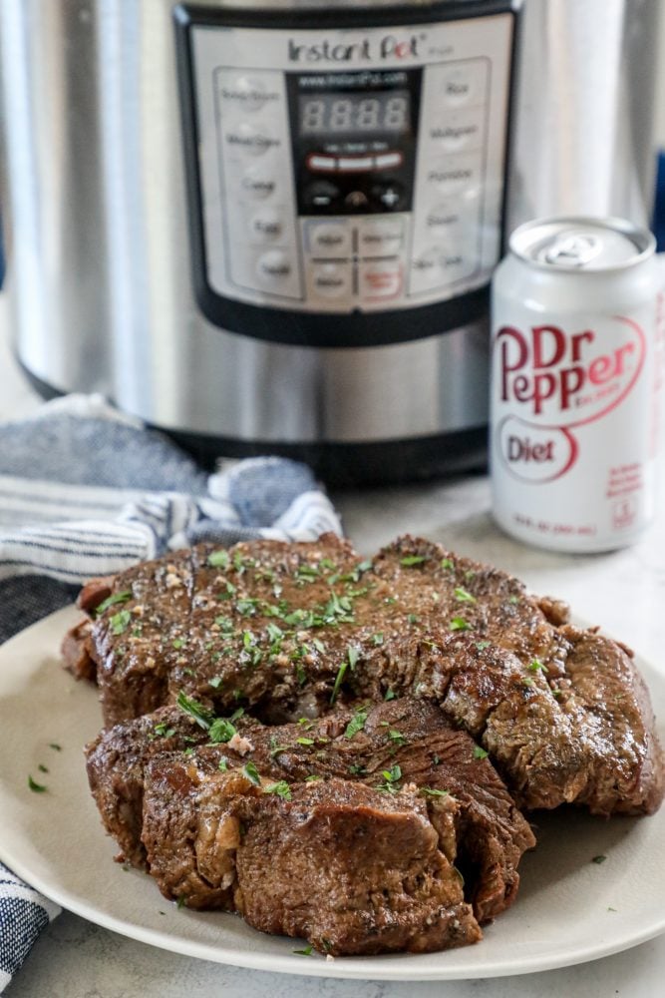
- What's the overall length of the sliced beef at pixel <303, 764>?
- About 15 cm, I think.
- Is the sliced beef at pixel <303, 764> farther from the camera than the digital display screen at pixel <355, 113>, or is it the other way around?
- It's the digital display screen.
- Give me a length estimate for the digital display screen at pixel <355, 113>.
- 5 cm.
